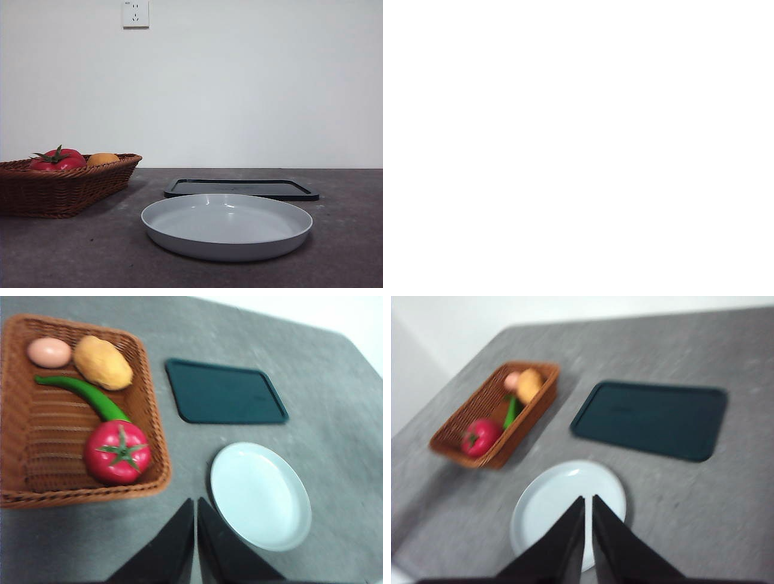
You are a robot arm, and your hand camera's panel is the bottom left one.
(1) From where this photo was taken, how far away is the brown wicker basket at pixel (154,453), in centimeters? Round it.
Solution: 36 cm.
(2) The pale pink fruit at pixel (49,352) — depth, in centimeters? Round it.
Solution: 40 cm.
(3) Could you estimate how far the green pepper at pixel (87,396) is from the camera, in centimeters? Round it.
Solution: 39 cm.
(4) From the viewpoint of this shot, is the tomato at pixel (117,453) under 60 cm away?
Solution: Yes.
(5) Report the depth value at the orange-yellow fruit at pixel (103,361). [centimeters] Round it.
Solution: 40 cm.
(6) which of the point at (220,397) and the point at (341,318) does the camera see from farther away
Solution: The point at (341,318).
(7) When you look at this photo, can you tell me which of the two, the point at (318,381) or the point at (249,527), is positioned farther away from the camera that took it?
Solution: The point at (318,381).
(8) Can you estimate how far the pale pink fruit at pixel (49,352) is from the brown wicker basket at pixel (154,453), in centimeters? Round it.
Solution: 22 cm.
